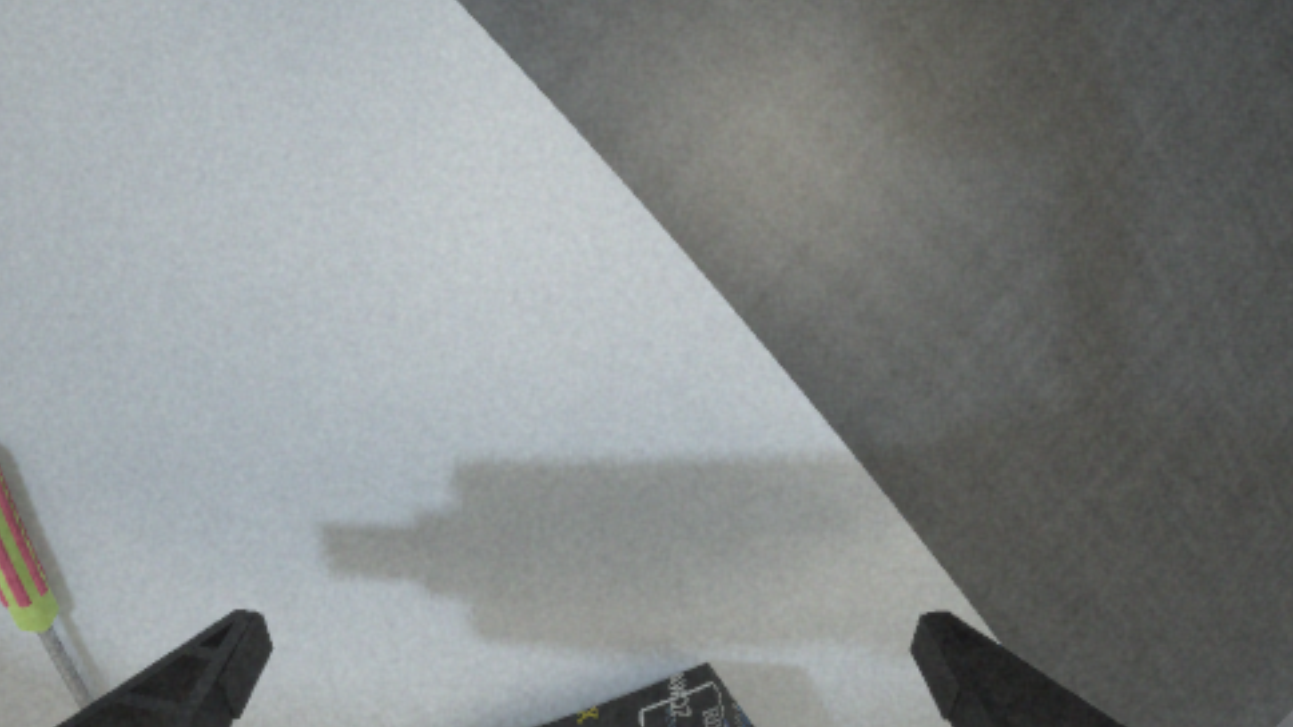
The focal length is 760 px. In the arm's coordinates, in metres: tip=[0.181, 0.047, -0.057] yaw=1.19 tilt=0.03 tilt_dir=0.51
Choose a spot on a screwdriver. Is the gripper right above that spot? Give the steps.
Screwdriver: pixel (9, 554)
Going straight down, the gripper lands at: (588, 539)
Gap right in the picture ≈ -0.127 m
Gap up in the picture ≈ -0.007 m
Picture right, in the arm's axes = (cos(yaw), sin(yaw)) = (cos(1.19), sin(1.19)) = (0.372, 0.928)
Picture up, in the arm's axes = (-sin(yaw), cos(yaw)) = (-0.928, 0.372)
Move = gap right · picture right + gap up · picture up = -0.127 · (0.372, 0.928) + (-0.007) · (-0.928, 0.372) = (-0.041, -0.120) m
Goal = tip + move = (0.181, 0.047) + (-0.041, -0.120) = (0.140, -0.073) m
Length of the move = √((-0.041)² + (-0.120)²) = 0.127 m
Lined up (within 0.02 m)? 0.127 ≥ 0.02, so no
